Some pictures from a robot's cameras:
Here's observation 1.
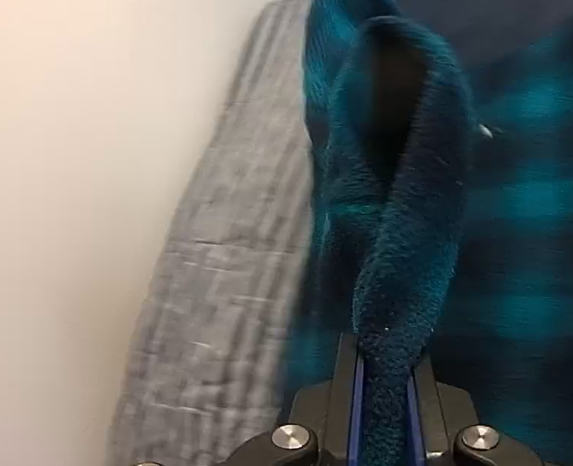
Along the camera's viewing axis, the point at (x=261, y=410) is 255 mm out.
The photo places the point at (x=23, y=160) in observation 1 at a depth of 393 mm.
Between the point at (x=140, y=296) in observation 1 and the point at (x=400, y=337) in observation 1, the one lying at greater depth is the point at (x=140, y=296) in observation 1.
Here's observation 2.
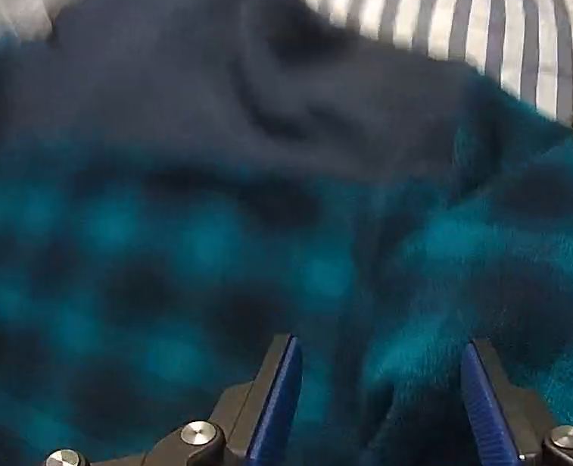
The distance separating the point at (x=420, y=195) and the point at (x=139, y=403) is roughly 148 mm.
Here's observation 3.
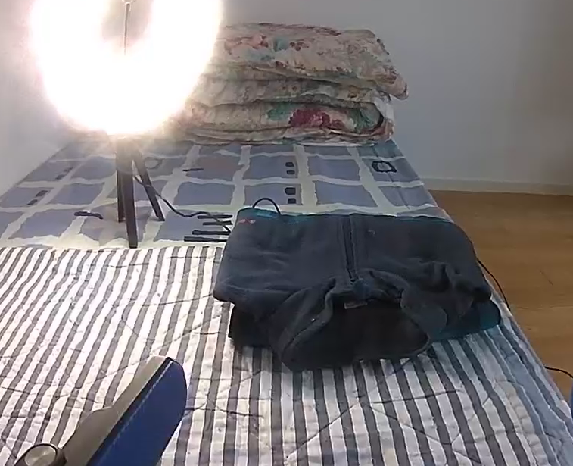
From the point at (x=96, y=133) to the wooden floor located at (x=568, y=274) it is 1533 mm.
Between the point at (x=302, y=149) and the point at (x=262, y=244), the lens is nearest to the point at (x=262, y=244).
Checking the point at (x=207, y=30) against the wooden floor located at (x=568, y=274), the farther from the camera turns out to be the wooden floor located at (x=568, y=274).
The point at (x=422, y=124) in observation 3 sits 1755 mm from the camera.
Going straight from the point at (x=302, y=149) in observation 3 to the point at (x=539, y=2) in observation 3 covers 1192 mm.
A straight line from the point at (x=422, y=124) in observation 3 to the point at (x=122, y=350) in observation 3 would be 1546 mm long.
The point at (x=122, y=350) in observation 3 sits 510 mm from the camera.
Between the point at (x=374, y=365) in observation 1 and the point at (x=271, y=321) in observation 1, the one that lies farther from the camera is the point at (x=271, y=321) in observation 1.
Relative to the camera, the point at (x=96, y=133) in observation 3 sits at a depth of 1353 mm.
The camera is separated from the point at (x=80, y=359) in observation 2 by 196 mm.
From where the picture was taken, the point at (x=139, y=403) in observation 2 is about 182 mm away.
